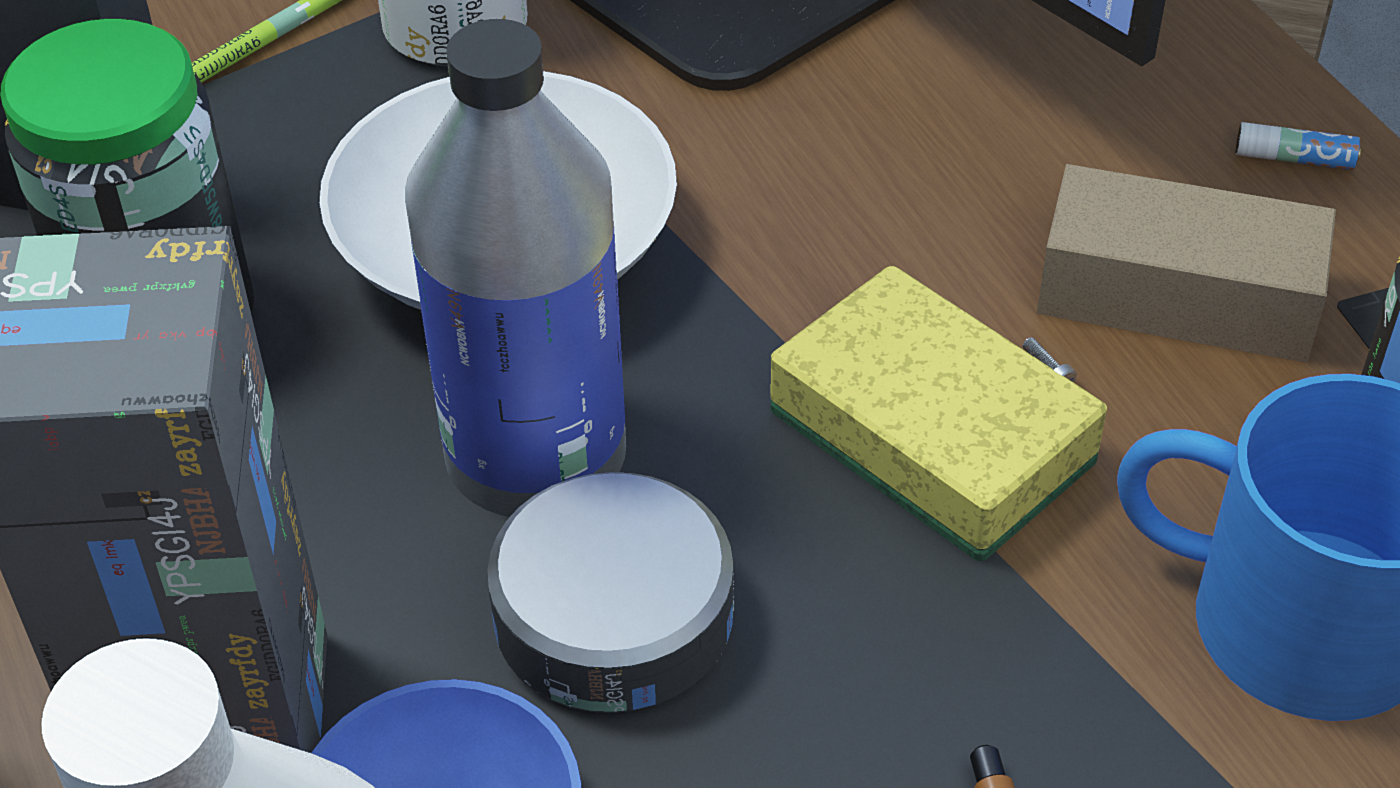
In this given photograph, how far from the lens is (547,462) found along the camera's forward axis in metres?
0.771

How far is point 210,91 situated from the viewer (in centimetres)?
96.2

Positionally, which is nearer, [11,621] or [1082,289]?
[11,621]

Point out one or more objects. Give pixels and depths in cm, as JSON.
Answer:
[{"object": "can", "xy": [611, 592], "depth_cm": 72.7}, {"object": "sponge", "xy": [936, 411], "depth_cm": 78.4}]

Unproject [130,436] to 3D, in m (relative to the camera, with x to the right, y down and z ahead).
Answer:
(-0.152, 0.011, 0.569)

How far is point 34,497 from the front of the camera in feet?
1.920

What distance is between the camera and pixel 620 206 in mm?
891

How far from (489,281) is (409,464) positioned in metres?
0.133

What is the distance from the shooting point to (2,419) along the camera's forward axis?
562 millimetres

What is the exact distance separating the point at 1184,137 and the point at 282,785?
638 millimetres

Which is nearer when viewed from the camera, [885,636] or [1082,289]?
[885,636]

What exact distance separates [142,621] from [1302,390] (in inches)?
15.17

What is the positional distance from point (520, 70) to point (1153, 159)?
36.2 centimetres

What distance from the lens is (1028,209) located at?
2.971ft

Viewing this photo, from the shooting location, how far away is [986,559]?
0.779 metres

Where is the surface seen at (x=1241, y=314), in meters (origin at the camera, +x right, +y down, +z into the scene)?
(0.211, -0.031, 0.834)

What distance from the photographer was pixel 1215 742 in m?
0.726

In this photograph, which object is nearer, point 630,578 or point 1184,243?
point 630,578
